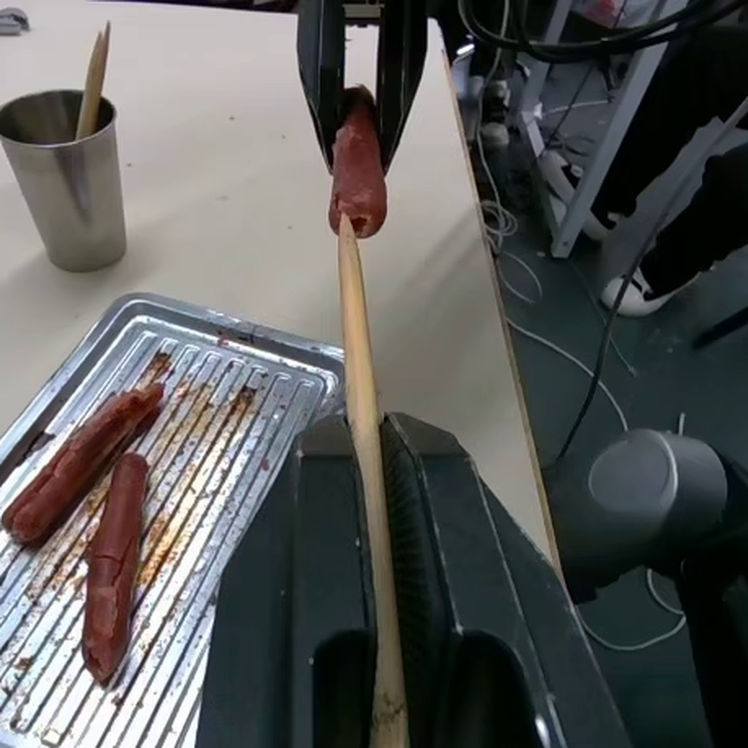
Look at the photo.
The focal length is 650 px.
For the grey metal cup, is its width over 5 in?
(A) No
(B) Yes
(A) No
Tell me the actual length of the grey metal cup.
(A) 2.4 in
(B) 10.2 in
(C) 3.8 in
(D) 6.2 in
(C) 3.8 in
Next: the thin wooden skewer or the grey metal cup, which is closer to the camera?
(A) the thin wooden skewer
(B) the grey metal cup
(A) the thin wooden skewer
